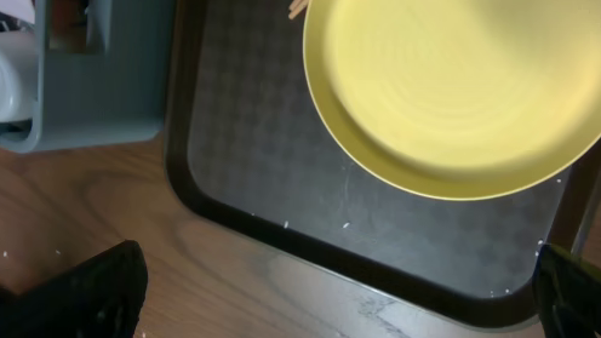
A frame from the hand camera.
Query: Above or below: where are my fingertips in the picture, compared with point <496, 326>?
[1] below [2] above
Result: [2] above
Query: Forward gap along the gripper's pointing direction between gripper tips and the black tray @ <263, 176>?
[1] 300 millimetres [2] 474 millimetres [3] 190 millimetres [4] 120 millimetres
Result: [3] 190 millimetres
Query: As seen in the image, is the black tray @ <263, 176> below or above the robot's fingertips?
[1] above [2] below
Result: [1] above
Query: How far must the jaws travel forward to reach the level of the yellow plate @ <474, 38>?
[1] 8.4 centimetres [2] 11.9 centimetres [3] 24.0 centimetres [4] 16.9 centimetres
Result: [4] 16.9 centimetres
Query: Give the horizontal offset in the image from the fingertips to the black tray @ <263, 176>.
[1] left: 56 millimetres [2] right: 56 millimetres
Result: [1] left: 56 millimetres
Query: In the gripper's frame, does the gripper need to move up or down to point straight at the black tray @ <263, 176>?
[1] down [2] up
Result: [1] down
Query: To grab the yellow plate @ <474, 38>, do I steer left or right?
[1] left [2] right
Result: [2] right
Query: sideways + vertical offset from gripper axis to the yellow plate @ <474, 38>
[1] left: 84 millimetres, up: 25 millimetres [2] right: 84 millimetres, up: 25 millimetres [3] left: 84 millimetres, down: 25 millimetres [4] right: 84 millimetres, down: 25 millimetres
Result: [2] right: 84 millimetres, up: 25 millimetres
